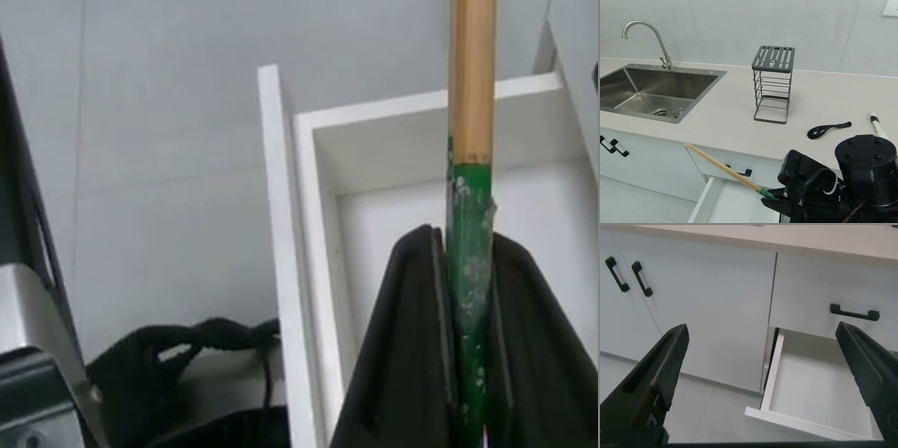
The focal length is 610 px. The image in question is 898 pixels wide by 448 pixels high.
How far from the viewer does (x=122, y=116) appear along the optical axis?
1.323 m

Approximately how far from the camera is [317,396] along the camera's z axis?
0.477 meters

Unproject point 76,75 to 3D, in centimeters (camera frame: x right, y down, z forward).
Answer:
(-44.8, -30.1, 140.0)

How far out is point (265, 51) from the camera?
128.7 centimetres

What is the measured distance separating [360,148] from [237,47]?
775mm

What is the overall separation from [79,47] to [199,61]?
281 millimetres

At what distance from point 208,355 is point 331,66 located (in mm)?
651

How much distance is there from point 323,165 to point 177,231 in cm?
61.8

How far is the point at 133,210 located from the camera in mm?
1229

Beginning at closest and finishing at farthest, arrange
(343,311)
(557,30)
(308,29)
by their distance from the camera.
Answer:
(557,30)
(343,311)
(308,29)

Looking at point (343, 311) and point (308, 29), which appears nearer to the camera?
point (343, 311)

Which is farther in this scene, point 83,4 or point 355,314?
point 83,4

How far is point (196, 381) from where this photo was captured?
824mm

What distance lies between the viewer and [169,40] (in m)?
1.366

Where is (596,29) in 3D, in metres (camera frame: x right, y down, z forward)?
(0.198, -0.131, 0.391)

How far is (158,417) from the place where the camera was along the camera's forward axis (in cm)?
78.2

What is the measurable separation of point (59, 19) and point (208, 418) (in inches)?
40.93

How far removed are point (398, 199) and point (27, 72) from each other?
106.1cm

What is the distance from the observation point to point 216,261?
113.9cm

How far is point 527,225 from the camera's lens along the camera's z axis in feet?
2.047

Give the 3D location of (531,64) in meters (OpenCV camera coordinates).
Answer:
(0.217, -0.149, 0.557)

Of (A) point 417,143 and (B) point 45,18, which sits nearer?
(A) point 417,143

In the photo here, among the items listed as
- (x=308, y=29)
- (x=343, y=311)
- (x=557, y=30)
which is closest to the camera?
(x=557, y=30)
